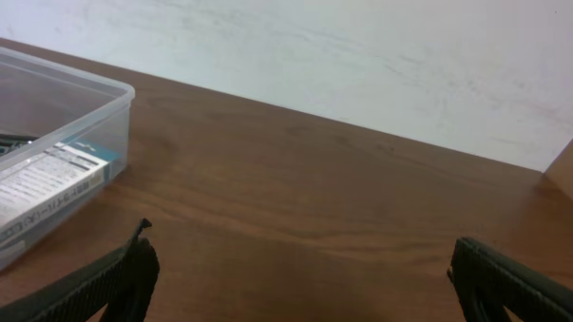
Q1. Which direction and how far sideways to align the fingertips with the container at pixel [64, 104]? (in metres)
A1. left: 0.262

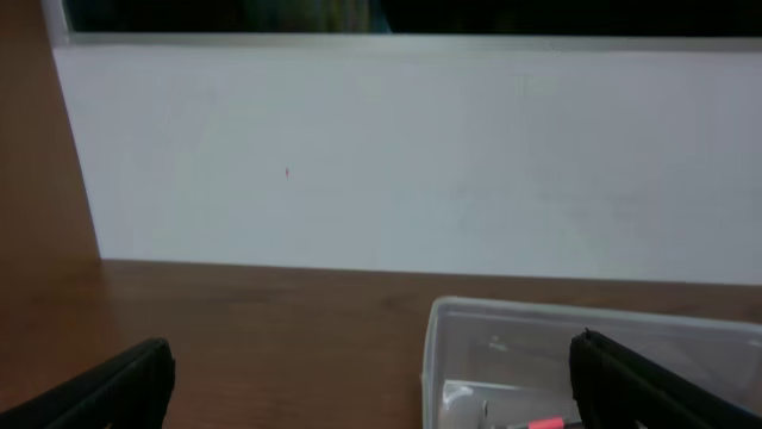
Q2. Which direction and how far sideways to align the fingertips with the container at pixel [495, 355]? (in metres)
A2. right: 0.117

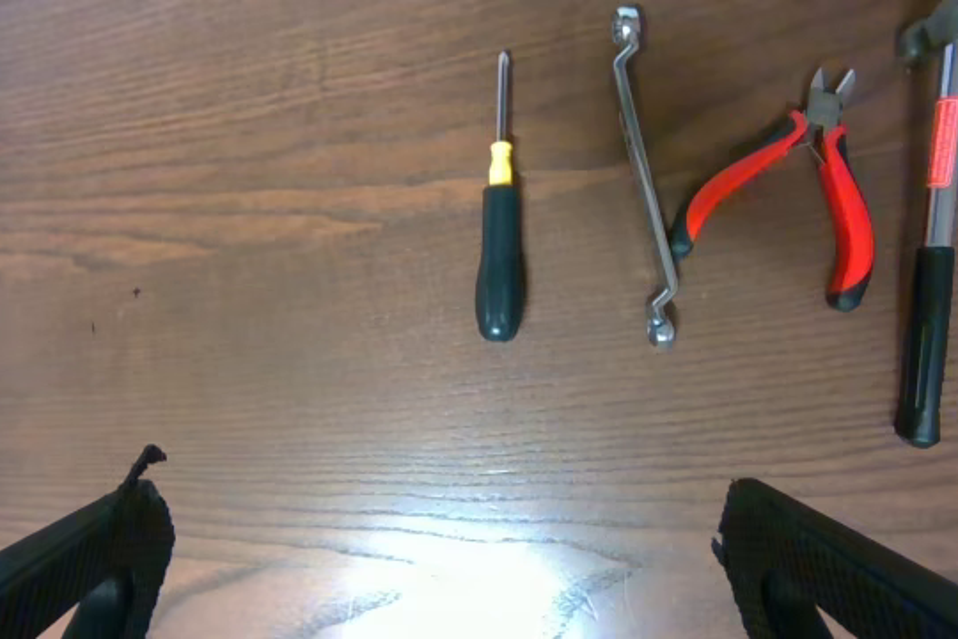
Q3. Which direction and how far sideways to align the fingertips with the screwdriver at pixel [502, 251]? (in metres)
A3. right: 0.029

